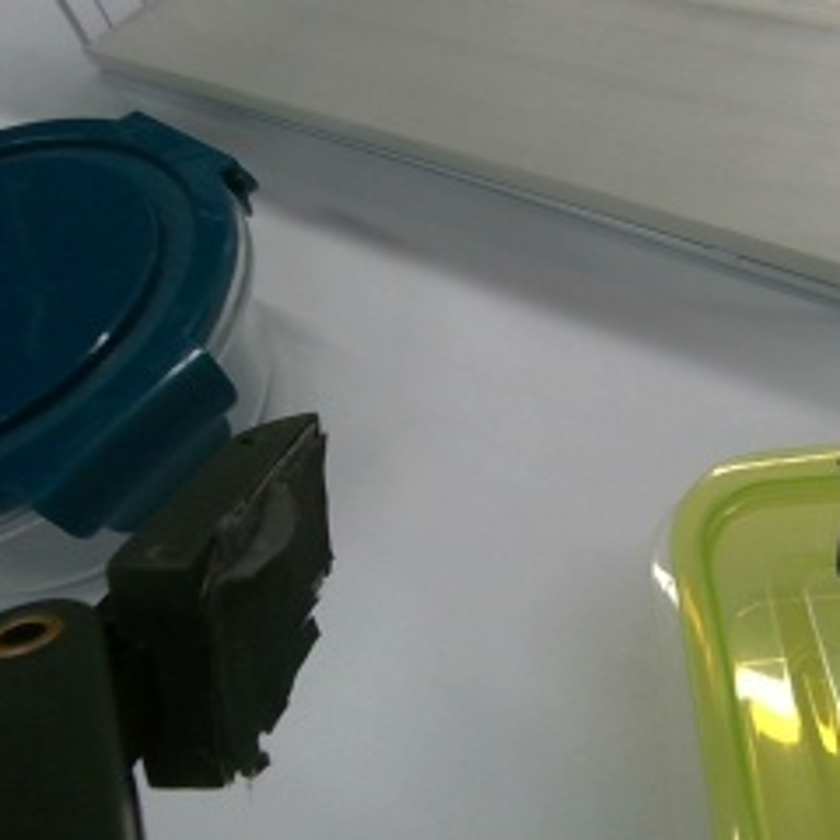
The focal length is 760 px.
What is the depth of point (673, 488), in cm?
22.0
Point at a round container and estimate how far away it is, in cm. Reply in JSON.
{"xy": [22, 365], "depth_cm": 17.6}
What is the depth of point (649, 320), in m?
0.26
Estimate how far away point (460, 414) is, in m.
0.24
